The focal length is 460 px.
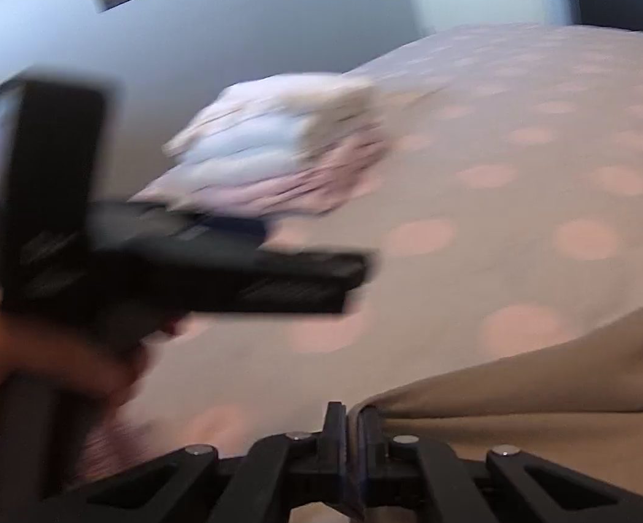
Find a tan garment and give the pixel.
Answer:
(637, 396)

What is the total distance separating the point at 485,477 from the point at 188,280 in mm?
123

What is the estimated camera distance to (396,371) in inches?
14.38

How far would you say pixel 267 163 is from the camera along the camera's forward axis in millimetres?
609

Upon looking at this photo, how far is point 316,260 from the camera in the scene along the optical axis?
186 mm

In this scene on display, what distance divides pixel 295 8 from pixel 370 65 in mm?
1012

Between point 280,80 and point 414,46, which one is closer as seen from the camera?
point 280,80

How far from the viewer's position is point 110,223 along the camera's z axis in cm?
18.8

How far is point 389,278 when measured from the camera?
46.2 centimetres

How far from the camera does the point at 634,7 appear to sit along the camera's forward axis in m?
1.72

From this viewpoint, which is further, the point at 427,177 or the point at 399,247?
the point at 427,177

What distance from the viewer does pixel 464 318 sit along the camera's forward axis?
0.39 m

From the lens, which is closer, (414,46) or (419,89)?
(419,89)

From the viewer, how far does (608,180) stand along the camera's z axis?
49.7 cm

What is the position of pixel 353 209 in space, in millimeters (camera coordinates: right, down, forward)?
(41, -68, 596)

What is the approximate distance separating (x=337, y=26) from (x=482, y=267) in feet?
7.31

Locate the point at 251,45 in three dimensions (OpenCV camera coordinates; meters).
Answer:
(-0.333, -1.007, 1.959)

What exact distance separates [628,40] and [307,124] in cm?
118.0
